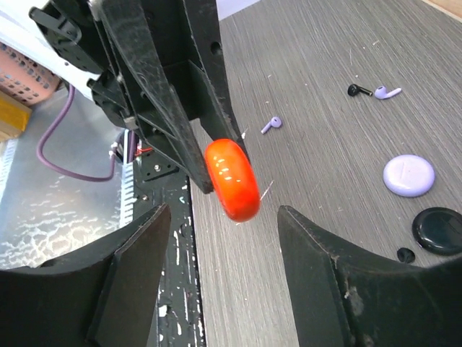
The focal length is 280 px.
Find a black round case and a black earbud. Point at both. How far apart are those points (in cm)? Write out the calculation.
Black round case: at (440, 228), depth ≈ 27.6 cm
Black earbud: at (355, 90), depth ≈ 39.5 cm
Difference across the image ≈ 17.5 cm
Depth difference = 39.5 - 27.6 = 11.9 cm
Total distance = sqrt(difference across the image^2 + depth difference^2) = sqrt(17.5^2 + 11.9^2) = 21.2 cm
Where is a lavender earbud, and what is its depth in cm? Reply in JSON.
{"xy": [271, 125], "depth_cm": 42.9}
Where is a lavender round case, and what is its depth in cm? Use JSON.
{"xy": [409, 176], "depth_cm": 30.7}
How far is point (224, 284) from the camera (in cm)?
35.5
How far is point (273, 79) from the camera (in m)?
0.472
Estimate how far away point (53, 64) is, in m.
0.377
